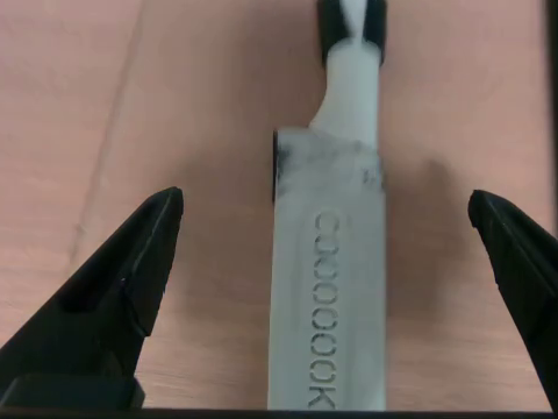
does the surface at (444, 108) exceed 90 mm in distance from the camera
Reply YES or NO.
Answer:
YES
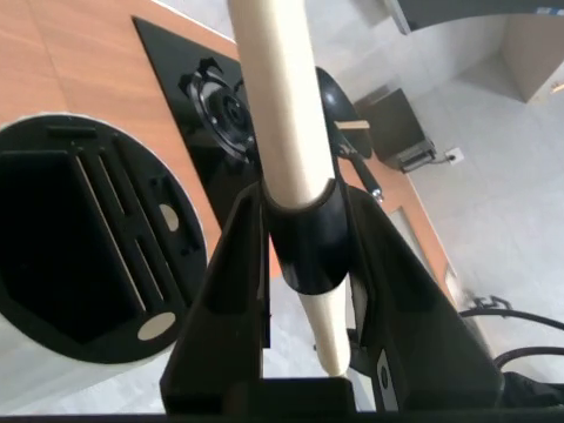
does the surface at (98, 76) exceed 830 mm in distance from the camera
Reply YES or NO.
Answer:
NO
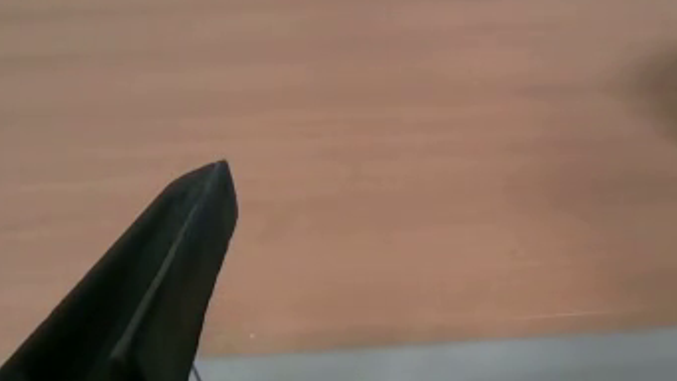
does the surface at (358, 72) exceed 1000 mm in distance from the camera
Reply YES or NO.
Answer:
NO
